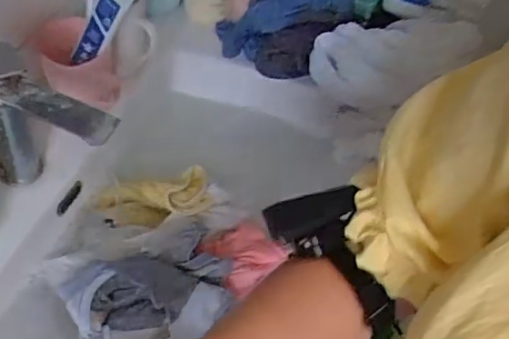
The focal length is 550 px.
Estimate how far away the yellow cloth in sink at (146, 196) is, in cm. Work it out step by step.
Endpoints: (95, 209), (209, 184)
Physical size ~ 15.8 cm
Size in the image = sqrt((209 - 95)**2 + (209 - 184)**2) = 117 px
Distance from the camera = focal length * physical size / size in the image = 550 * 15.8 / 117 = 74.3 cm
